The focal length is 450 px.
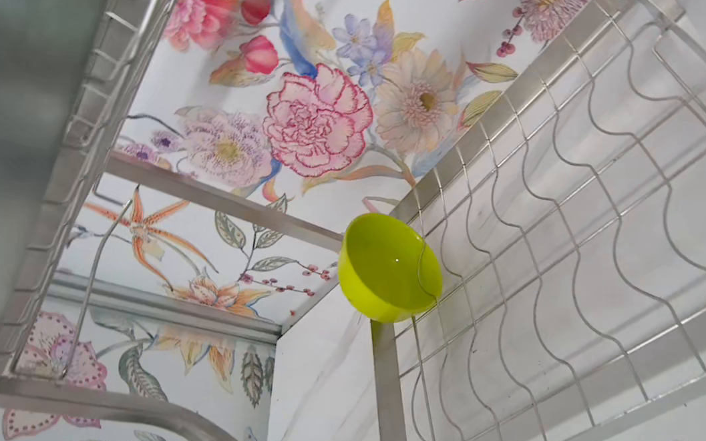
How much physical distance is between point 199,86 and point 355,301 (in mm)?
294

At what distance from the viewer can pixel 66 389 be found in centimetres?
30.7

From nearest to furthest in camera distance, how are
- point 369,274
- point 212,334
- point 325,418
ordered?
point 369,274 < point 325,418 < point 212,334

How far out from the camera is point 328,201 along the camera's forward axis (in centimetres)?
66.8

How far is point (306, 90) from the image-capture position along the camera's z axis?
53.8 centimetres

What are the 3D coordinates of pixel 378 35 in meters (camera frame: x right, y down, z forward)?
(0.031, -0.188, 0.485)

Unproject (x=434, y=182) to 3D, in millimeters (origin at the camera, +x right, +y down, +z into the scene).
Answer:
(91, -39, 481)

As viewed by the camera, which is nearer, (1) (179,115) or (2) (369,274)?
(2) (369,274)

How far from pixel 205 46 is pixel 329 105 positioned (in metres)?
0.139

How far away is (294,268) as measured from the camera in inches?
30.84

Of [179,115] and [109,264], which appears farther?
[109,264]

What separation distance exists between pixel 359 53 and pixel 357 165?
0.154 meters

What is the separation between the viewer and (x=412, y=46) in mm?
491

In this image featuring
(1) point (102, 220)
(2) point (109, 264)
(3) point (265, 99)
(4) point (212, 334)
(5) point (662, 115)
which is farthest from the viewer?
(4) point (212, 334)

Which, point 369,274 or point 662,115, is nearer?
point 662,115

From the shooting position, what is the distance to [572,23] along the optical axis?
36.6cm

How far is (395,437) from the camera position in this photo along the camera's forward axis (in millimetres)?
405

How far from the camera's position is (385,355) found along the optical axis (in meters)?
0.454

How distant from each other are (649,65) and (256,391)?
2.571 feet

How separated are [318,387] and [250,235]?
23.7 centimetres

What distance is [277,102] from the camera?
1.809ft

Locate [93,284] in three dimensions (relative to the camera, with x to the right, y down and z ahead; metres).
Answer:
(-0.392, 0.093, 0.789)

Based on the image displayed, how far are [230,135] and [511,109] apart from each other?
0.344 m
